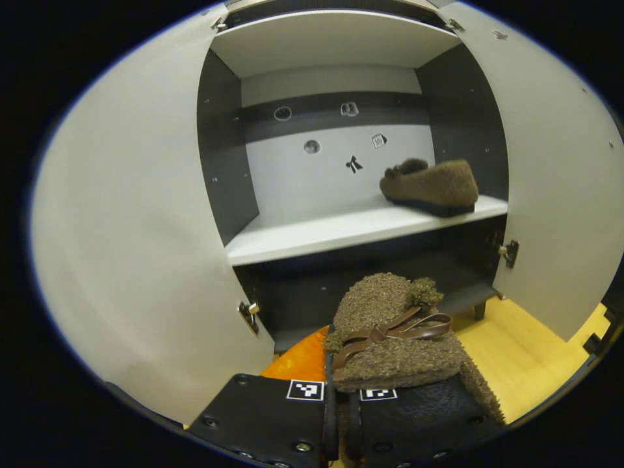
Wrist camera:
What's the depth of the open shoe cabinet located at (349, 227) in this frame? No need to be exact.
Roughly 28 cm.
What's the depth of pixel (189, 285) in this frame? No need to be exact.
Roughly 16 cm.
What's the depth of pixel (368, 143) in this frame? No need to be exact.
Roughly 48 cm.
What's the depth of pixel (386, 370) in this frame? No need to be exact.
Roughly 6 cm.
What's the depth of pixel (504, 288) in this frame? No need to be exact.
Roughly 26 cm.
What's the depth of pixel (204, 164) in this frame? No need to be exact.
Roughly 27 cm.
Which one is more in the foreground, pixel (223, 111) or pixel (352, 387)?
Pixel (352, 387).
